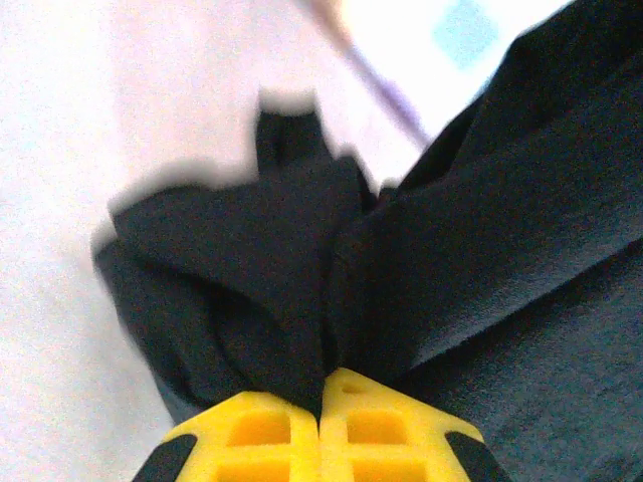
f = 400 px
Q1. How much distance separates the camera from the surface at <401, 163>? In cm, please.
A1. I'd say 54.4 cm.

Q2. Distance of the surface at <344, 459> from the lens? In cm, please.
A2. The camera is 5.7 cm from the surface at <344, 459>.

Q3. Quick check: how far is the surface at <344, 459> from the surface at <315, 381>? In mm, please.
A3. Best guess: 20 mm.

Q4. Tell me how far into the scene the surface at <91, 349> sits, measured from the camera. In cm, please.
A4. The depth is 26.5 cm.

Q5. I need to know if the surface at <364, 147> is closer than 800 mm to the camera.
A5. Yes

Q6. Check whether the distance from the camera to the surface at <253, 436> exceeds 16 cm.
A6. No

